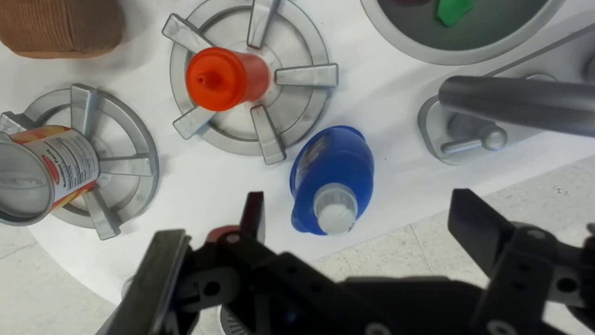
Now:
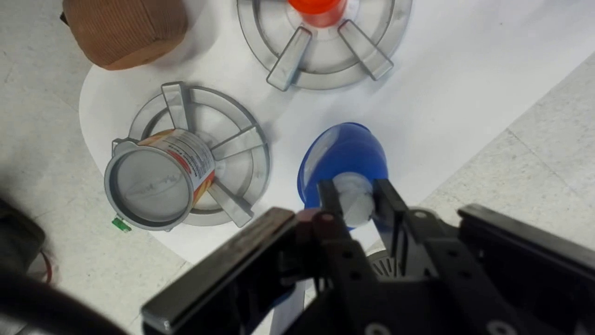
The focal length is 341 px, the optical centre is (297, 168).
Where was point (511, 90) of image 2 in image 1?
[375, 213]
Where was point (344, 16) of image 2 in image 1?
[261, 99]
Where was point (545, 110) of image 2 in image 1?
[441, 214]
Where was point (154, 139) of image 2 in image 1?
[35, 137]
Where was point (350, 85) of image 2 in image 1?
[247, 156]
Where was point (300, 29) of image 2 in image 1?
hidden
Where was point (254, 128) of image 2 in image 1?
[146, 159]
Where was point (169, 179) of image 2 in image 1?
[35, 180]
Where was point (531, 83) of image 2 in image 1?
[391, 215]
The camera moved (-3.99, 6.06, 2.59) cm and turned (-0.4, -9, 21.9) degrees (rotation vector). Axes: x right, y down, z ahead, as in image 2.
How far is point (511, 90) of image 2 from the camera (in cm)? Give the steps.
Match in image 1: (375, 213)
Lens distortion: small
Corrected for the turn = (375, 213) rotated by (0.4, 9, -21.9) degrees = (444, 168)
Disparity in y = 168 - 90 = 78 px
Pixels from centre = 168 - 168 = 0 px
Depth = (focal length * move down - pixels from centre * move ahead) / disparity = (341 * 6.06 - 0 * 2.59) / 78 = (2066.46 - 0) / 78 = 2066.46 / 78 = 26.5 cm
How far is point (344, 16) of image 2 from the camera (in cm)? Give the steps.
Match in image 1: (261, 99)
Lens distortion: small
Corrected for the turn = (261, 99) rotated by (0.4, 9, -21.9) degrees = (290, 105)
Disparity in y = 105 - 16 = 89 px
Pixels from centre = 105 - 168 = -63 px
Depth = (focal length * move down - pixels from centre * move ahead) / disparity = (341 * 6.06 - (-63) * 2.59) / 89 = (2066.46 - (-163.17)) / 89 = 2229.63 / 89 = 25.1 cm
